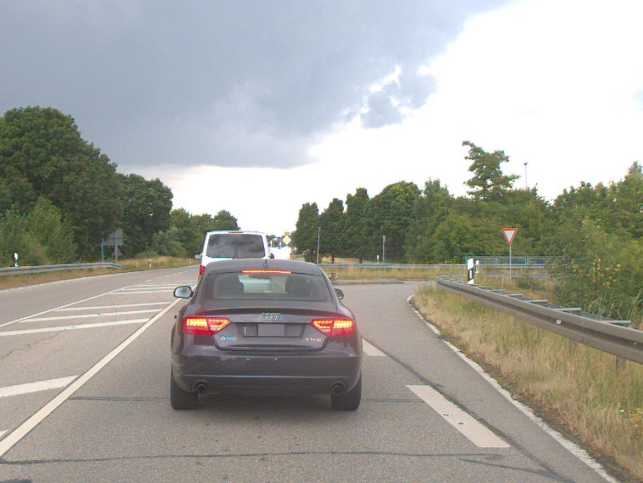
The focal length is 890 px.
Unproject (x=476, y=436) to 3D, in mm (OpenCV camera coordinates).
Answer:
(1284, 1540, 7458)

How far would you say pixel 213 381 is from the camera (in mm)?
7531

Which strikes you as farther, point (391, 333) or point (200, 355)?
point (391, 333)

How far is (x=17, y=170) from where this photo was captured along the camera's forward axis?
78015mm

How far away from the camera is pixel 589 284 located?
34868mm

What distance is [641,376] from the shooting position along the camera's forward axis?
883cm

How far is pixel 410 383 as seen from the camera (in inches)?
407

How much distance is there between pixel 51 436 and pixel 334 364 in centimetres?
244

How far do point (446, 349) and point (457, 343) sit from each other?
2.86 feet

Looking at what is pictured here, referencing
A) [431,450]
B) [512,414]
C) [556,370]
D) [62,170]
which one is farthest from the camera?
[62,170]

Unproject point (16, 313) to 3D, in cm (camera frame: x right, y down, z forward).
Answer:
(-714, 162, 2035)

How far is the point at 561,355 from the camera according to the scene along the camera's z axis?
11390 mm

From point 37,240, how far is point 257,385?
156 ft

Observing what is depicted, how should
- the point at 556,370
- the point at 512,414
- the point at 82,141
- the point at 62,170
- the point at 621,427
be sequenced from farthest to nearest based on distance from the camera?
the point at 82,141 > the point at 62,170 > the point at 556,370 > the point at 512,414 > the point at 621,427

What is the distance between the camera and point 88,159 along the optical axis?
6687 cm

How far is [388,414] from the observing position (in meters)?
8.36

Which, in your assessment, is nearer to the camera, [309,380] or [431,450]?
[431,450]

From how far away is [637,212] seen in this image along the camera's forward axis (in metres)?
80.0

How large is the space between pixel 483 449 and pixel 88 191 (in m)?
60.6

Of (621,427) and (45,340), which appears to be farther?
(45,340)

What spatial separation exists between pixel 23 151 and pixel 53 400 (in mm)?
60691

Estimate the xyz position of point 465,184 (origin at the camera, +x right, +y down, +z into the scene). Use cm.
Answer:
(1174, -444, 7311)

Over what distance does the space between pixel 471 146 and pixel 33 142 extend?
114 feet
